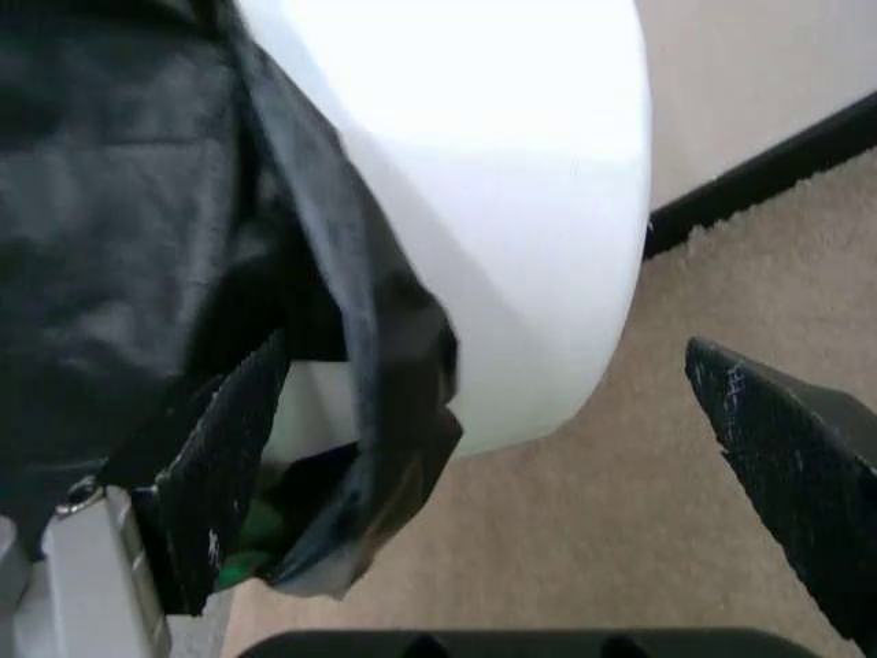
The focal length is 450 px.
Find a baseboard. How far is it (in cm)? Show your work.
Position in the image: (844, 136)
Endpoints: (752, 159), (771, 196)
Apparent size = √((771 - 752)² + (196 - 159)²) = 42 px
Actual size ≈ 4.7 cm
Depth = focal length × actual size / apparent size = 450 × 4.7 / 42 = 50.4 cm
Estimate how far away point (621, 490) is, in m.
0.487
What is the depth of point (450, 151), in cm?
12.0
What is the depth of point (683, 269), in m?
0.553
